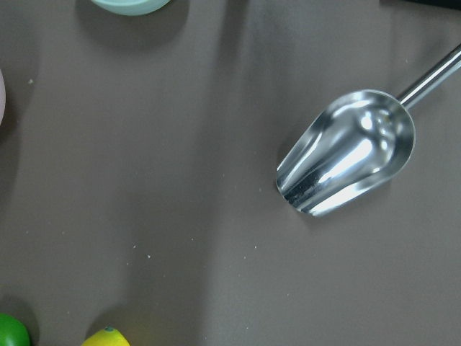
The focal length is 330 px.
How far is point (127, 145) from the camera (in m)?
0.379
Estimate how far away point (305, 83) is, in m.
0.381
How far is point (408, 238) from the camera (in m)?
0.363
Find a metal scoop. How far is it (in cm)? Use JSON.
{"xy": [357, 144], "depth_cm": 34.8}
